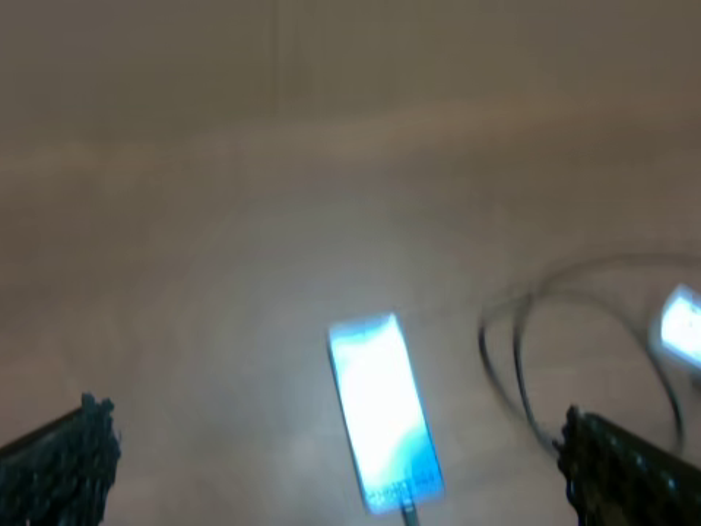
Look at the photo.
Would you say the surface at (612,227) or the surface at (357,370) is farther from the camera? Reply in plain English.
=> Farther: the surface at (612,227)
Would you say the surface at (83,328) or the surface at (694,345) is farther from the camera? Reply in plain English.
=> Farther: the surface at (694,345)
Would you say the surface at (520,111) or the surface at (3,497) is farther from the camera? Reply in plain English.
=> Farther: the surface at (520,111)
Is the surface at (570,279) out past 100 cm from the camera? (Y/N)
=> N
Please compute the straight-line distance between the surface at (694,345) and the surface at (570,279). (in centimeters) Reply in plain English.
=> 14.3 cm
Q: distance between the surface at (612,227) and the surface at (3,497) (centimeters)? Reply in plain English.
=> 62.7 cm
